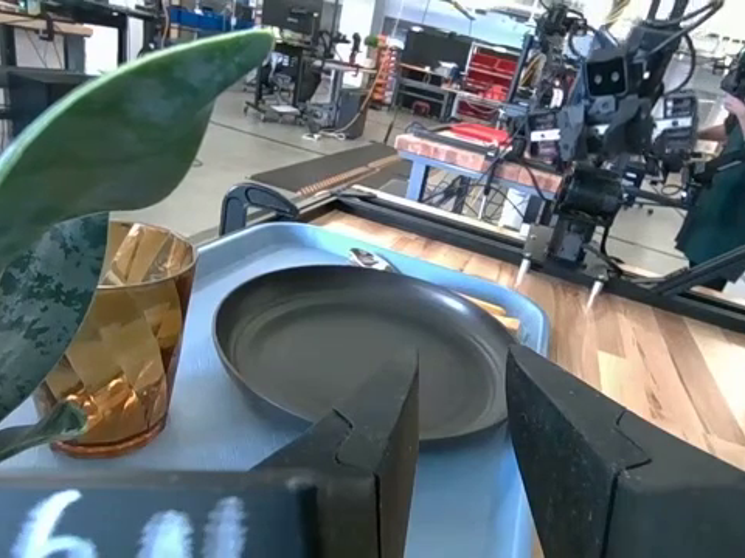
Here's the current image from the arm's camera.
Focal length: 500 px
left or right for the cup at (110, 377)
Left
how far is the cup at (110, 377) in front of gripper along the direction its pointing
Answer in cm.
Approx. 12.7cm
